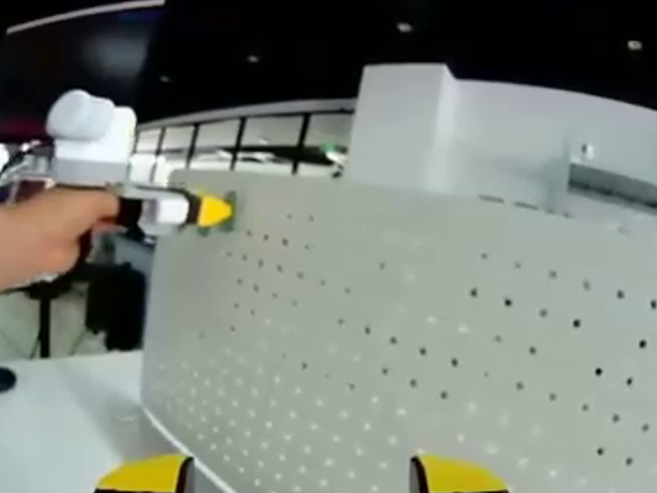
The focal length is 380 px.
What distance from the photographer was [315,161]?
409.4 cm

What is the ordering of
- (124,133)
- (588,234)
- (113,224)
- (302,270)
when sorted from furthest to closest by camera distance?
1. (302,270)
2. (113,224)
3. (124,133)
4. (588,234)

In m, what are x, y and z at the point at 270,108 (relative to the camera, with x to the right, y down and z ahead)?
(-0.687, -1.720, 4.427)

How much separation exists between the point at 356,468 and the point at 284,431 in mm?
84

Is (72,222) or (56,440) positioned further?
(56,440)

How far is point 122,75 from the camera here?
2.084 ft

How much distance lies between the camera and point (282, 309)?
347 millimetres

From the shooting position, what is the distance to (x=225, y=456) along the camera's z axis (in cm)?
37.9

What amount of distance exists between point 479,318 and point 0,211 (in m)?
0.352

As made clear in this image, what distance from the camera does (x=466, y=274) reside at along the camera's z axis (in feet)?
0.836

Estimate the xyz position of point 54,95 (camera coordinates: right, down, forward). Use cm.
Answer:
(-59.8, -35.9, 63.6)

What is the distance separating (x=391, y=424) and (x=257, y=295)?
17.9 cm

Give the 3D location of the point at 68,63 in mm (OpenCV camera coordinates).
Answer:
(-569, -435, 635)

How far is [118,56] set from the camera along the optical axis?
0.634 metres

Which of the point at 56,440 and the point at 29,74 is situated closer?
the point at 56,440

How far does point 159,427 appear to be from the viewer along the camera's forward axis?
463 mm

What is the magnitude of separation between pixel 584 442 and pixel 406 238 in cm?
20.2

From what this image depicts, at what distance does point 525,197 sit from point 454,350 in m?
2.557

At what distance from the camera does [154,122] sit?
5033 mm

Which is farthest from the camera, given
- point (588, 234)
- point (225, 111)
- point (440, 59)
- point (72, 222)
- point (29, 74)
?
point (225, 111)

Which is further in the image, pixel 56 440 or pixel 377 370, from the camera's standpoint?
pixel 56 440

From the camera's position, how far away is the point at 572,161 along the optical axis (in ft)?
5.713

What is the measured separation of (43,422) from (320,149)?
3.938 meters
